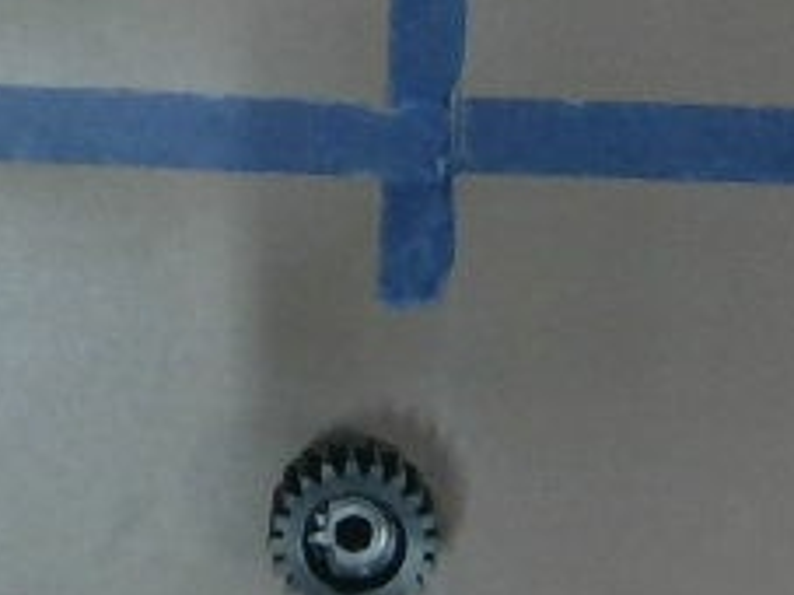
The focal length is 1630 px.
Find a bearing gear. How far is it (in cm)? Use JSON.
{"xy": [348, 516], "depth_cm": 20.9}
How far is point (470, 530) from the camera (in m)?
0.215
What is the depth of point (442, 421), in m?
0.214
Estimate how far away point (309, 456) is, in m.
0.213
